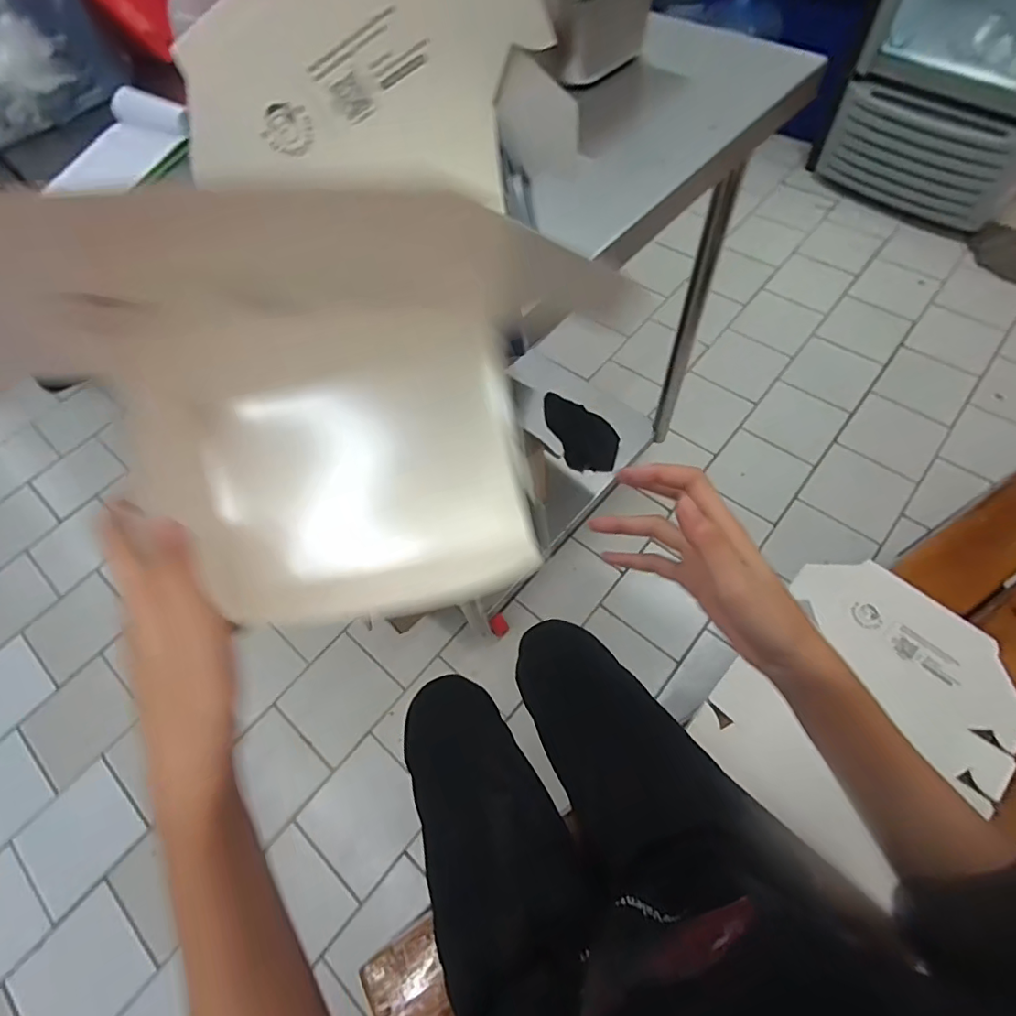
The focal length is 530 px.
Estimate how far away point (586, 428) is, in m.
1.170
